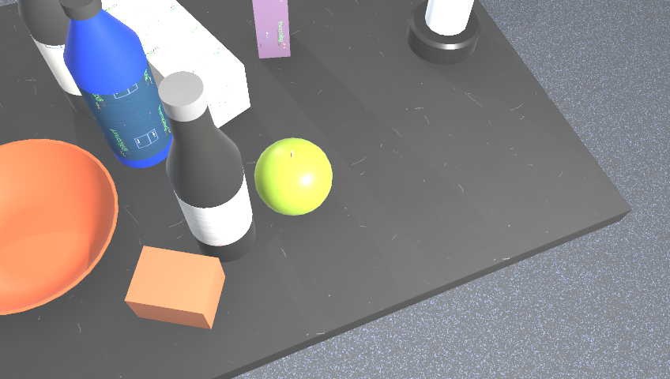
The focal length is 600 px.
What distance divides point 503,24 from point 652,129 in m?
0.590

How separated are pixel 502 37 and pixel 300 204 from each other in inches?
14.20

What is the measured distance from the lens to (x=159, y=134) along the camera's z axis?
0.610 meters

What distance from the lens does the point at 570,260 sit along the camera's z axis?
5.350 ft

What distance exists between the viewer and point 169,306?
51.5 cm

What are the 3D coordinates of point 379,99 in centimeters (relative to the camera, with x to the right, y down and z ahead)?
(5.2, -10.5, 69.0)

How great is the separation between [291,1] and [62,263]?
1.374ft

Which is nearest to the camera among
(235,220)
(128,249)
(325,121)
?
(235,220)

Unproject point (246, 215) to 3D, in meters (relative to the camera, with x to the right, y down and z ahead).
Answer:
(-0.080, 0.023, 0.537)

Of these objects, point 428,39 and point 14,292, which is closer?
point 14,292

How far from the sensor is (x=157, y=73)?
24.30 inches

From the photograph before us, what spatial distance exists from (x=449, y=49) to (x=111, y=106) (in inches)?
14.79

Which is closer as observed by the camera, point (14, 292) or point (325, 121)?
point (14, 292)

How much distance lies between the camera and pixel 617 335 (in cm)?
153.2

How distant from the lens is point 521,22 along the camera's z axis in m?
2.063

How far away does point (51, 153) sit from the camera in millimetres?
600

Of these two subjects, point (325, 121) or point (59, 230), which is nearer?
point (59, 230)

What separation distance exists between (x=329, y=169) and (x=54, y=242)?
0.280m

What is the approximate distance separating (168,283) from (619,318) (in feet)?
4.533

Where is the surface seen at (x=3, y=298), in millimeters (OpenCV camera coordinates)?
(-302, 100, 544)

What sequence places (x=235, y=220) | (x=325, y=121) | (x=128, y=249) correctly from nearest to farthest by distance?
(x=235, y=220)
(x=128, y=249)
(x=325, y=121)

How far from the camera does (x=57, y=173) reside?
0.607 meters

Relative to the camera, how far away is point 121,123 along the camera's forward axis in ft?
1.856
